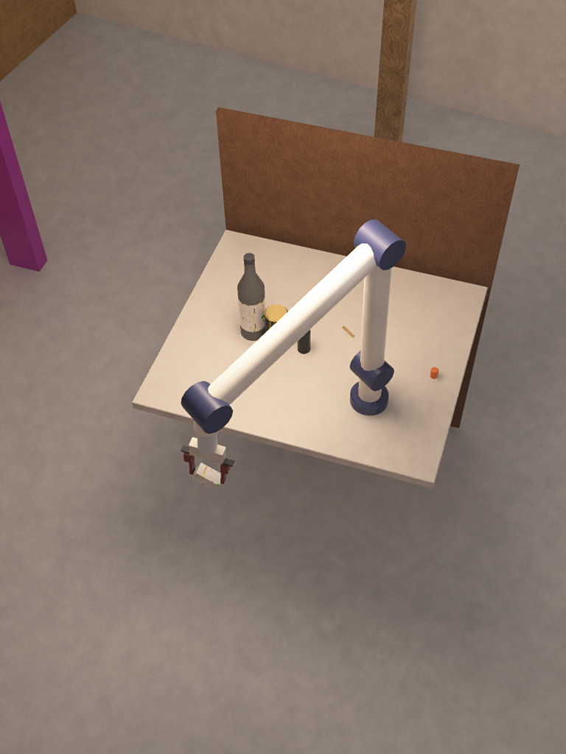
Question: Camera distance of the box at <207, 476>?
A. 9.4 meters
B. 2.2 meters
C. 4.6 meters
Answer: B

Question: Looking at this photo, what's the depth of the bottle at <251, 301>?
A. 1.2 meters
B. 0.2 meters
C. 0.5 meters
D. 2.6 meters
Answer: D

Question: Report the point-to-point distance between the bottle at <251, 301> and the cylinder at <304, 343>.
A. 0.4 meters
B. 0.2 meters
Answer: B

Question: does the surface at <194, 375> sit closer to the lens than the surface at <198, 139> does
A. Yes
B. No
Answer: A

